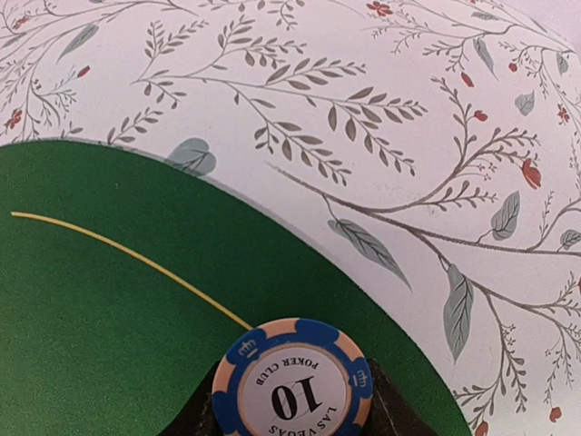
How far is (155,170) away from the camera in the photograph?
115 mm

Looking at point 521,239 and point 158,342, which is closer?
point 158,342

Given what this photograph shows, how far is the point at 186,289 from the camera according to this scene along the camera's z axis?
105 millimetres

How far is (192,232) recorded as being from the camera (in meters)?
0.111

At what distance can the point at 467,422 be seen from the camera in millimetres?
98

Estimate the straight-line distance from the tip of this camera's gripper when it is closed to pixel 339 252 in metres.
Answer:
0.047

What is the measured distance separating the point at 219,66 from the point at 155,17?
60mm

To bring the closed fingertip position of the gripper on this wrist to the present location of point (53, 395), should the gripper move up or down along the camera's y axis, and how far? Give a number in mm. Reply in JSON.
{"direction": "down", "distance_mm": 23}

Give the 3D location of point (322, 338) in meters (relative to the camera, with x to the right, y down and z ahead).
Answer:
(0.007, 0.029, 0.070)

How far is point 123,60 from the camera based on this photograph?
5.09 inches

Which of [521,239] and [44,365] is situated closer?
[44,365]

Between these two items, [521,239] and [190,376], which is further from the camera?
[521,239]

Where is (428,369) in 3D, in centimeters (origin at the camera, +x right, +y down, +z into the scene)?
(5.3, 6.0, 10.3)

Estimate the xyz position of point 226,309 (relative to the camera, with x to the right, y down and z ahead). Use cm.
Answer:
(-2.3, 3.3, 10.5)

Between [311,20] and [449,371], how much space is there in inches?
7.06

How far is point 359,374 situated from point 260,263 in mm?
55

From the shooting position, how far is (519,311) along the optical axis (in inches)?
4.41

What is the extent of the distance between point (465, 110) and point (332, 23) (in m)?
0.083

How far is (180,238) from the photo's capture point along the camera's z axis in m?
0.110

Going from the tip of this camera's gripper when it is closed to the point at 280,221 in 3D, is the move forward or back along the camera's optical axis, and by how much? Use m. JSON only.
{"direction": "forward", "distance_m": 0.021}

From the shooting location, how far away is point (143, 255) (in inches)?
4.21

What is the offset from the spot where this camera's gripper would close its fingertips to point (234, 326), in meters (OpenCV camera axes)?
(-0.022, -0.013, 0.010)

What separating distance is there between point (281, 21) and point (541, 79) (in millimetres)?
178

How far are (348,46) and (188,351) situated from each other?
154mm

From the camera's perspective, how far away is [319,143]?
0.405 ft
